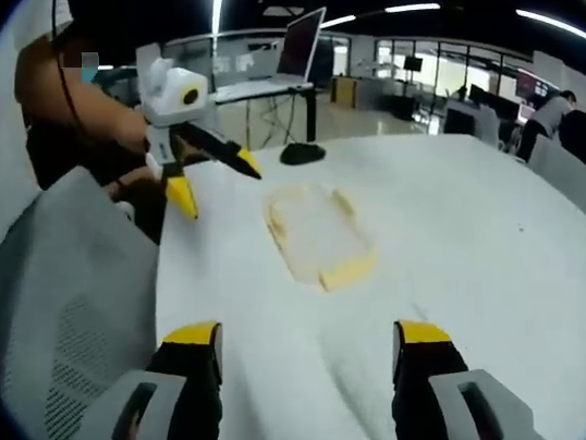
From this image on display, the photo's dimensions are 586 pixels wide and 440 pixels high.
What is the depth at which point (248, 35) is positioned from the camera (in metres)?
4.052

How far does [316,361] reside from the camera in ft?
0.568

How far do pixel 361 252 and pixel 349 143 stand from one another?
0.414 meters

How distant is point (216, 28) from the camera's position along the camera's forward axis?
3800mm

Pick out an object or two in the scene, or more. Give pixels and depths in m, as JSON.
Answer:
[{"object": "container", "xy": [318, 232], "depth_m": 0.308}, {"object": "black mouse", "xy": [303, 153], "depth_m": 0.483}, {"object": "table", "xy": [476, 230], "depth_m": 0.293}]

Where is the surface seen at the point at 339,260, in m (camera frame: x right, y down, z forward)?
(0.054, 0.048, 0.265)

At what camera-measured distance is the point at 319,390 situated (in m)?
0.151

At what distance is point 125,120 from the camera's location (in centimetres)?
23.3

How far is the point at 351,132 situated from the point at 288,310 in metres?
3.307

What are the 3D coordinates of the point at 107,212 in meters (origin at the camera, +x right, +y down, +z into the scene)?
(-0.241, -0.007, 0.227)

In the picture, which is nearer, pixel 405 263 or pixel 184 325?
pixel 184 325

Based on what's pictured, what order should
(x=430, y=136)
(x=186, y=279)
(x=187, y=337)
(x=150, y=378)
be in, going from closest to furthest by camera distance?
(x=150, y=378) < (x=187, y=337) < (x=186, y=279) < (x=430, y=136)

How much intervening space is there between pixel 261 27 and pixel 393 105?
3.570 meters

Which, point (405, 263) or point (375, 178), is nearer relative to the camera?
point (405, 263)

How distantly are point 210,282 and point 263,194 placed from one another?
0.190 m

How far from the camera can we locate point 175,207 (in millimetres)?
370

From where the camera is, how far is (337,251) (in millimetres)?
278

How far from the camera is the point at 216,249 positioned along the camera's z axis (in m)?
0.288
